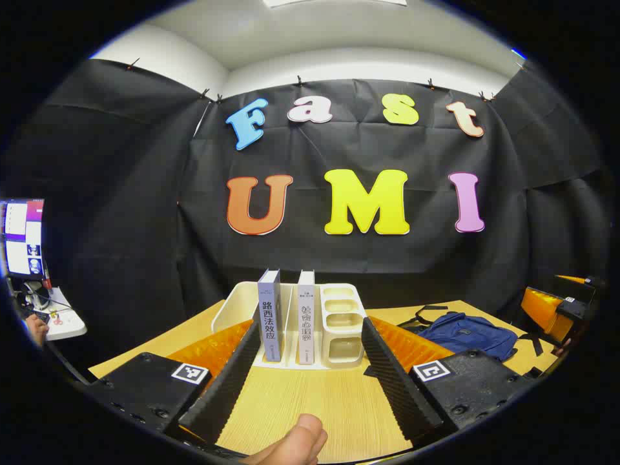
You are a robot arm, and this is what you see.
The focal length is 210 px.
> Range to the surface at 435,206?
Close to 0.726 m.
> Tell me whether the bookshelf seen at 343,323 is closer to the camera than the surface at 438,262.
Yes
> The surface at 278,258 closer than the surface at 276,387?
No
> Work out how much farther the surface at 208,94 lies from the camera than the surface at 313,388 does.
Around 0.610 m deeper.
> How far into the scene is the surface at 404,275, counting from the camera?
0.743 m from the camera.
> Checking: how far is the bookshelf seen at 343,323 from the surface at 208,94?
I get 1.532 m.
